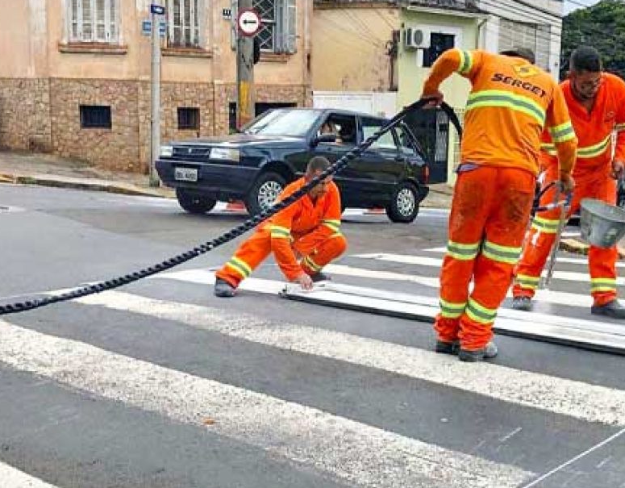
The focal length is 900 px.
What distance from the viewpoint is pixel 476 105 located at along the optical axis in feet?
16.9

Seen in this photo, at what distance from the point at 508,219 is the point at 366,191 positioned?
9.21 metres

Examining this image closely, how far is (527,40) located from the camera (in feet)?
110

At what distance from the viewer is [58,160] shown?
21.8 metres

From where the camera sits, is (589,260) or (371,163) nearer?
(589,260)

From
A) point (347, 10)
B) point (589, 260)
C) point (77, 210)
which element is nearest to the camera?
point (589, 260)

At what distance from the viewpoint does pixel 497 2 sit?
31.9 metres

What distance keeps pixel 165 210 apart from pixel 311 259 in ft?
23.5

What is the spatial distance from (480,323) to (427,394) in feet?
2.34

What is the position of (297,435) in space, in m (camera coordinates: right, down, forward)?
(-0.06, 0.85, 4.03)

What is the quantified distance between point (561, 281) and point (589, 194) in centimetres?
180

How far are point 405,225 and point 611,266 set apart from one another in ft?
26.4

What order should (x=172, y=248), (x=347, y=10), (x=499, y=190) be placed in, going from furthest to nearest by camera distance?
(x=347, y=10), (x=172, y=248), (x=499, y=190)

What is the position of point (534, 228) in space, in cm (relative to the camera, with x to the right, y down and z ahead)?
(161, -11, 648)

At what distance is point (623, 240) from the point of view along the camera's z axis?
12.0 m

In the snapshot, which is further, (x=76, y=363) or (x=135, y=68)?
(x=135, y=68)

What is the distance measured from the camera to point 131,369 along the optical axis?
5019 millimetres

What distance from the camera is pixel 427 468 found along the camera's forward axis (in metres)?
3.67

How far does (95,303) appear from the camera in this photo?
6657 mm

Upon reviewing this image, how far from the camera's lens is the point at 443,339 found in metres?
5.32

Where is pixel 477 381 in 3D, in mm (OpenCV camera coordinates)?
(872, 726, 4767)

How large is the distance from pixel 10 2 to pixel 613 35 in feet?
106

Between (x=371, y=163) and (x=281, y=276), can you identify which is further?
(x=371, y=163)
